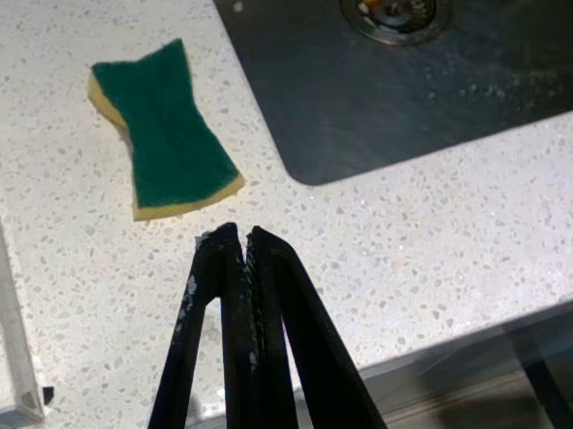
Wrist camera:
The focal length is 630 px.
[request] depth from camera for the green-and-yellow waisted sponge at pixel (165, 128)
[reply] The camera is 32.7 cm from the green-and-yellow waisted sponge at pixel (165, 128).
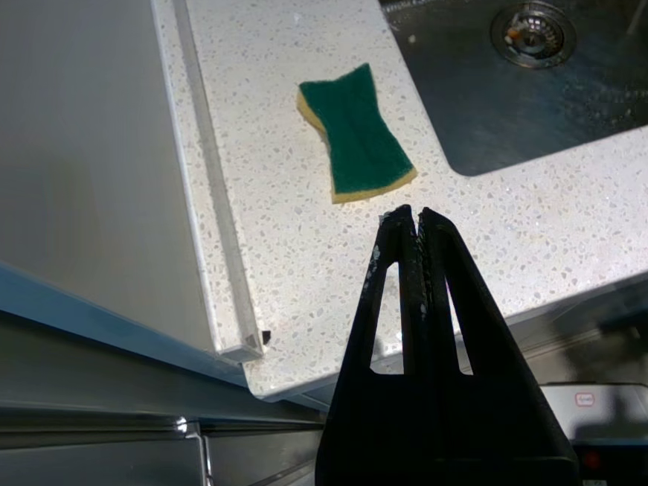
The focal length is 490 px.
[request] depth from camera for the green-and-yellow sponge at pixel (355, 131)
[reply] The camera is 32.6 cm from the green-and-yellow sponge at pixel (355, 131).
